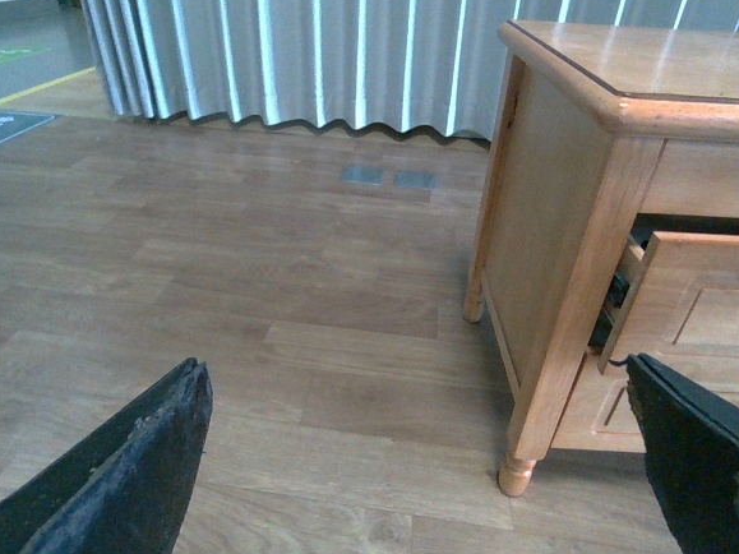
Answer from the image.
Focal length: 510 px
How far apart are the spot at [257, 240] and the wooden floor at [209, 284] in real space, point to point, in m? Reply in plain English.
Straight-line distance, the spot at [257, 240] to the wooden floor at [209, 284]: 0.19 m.
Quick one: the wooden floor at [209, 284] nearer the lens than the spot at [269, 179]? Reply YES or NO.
YES
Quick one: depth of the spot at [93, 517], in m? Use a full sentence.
The camera is separated from the spot at [93, 517] by 0.06 m.
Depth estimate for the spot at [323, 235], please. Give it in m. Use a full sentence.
The spot at [323, 235] has a depth from the camera of 1.23 m.
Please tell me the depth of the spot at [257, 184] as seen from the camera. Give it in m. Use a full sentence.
Measured from the camera, the spot at [257, 184] is 1.46 m away.
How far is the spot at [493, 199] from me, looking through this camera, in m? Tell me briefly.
The camera depth at the spot at [493, 199] is 0.81 m.
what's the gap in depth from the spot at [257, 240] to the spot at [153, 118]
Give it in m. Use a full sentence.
Along the optical axis, the spot at [153, 118] lies beyond the spot at [257, 240] by 0.70 m.
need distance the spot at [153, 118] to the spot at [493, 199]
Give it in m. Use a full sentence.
The estimated distance from the spot at [493, 199] to the spot at [153, 118] is 1.55 m.
